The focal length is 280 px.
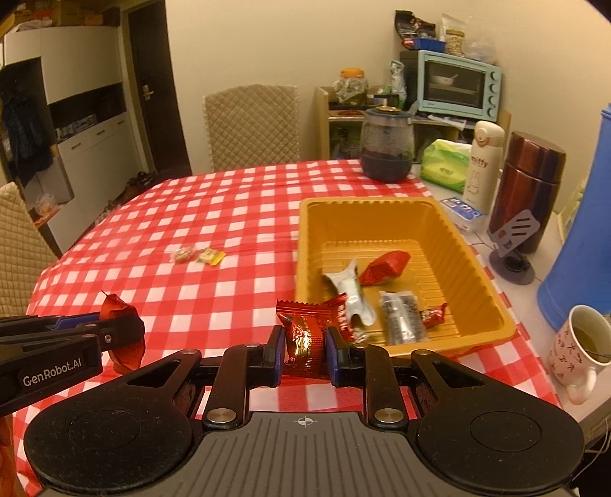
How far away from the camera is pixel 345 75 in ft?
3.60

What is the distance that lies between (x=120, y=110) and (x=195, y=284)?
314.9 cm

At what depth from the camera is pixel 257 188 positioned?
1.995 feet

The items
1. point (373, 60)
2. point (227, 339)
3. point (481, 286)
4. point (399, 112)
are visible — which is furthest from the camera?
point (373, 60)

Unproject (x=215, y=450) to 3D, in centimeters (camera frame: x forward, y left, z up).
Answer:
(4.5, 1.7, -3.6)

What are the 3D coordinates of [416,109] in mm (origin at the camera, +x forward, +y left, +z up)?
(1063, -497, 686)

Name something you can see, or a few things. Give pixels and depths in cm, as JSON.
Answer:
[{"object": "white-and-green wrapper", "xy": [351, 290], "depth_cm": 32.7}, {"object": "orange tray", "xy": [306, 244], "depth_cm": 33.6}, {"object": "dark packet", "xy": [401, 317], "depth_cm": 29.3}]

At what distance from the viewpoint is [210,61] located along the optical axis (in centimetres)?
112.5

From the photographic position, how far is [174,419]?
0.05 meters

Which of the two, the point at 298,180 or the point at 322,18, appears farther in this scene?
the point at 322,18

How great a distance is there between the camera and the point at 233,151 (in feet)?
3.98

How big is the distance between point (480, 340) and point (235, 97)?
126.9 centimetres

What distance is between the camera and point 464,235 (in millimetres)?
447

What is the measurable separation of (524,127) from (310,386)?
4.457 ft

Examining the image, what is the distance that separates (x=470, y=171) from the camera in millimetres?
478

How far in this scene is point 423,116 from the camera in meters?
1.07

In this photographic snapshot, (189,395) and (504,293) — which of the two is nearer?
(189,395)

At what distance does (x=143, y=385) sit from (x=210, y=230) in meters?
0.46
